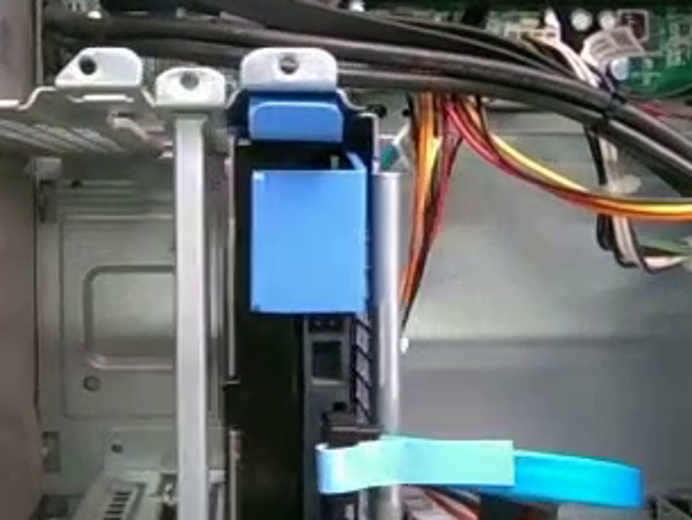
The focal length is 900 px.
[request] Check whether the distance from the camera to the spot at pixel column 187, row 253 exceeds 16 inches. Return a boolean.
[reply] false
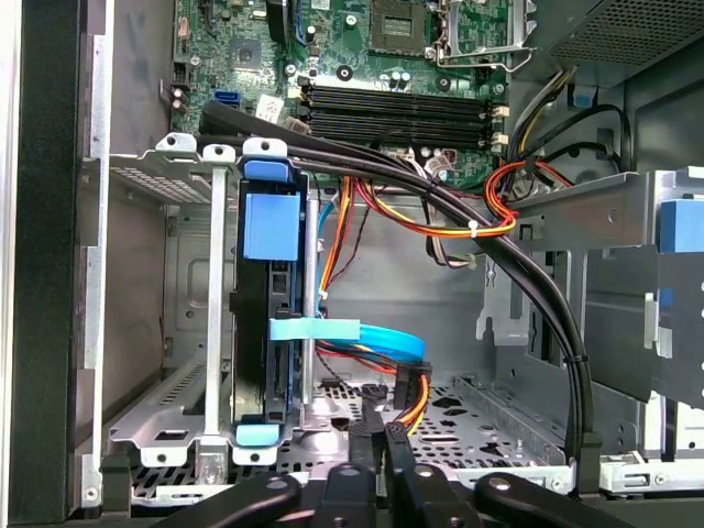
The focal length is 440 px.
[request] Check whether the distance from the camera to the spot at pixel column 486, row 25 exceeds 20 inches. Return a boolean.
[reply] false
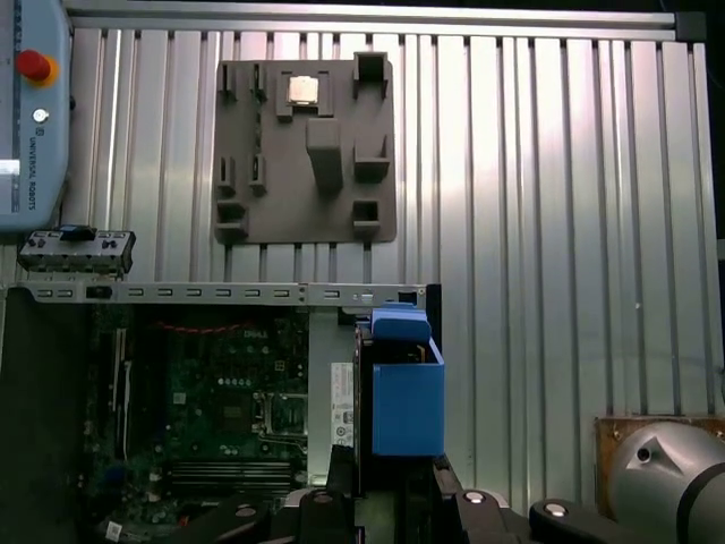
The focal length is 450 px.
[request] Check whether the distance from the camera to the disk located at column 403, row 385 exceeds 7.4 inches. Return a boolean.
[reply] false
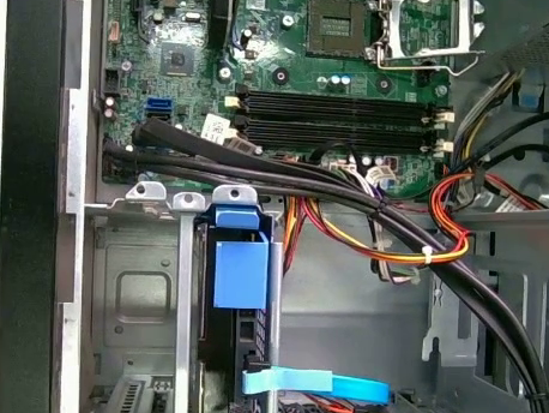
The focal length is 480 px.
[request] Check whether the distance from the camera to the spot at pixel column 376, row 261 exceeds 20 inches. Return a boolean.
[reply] false
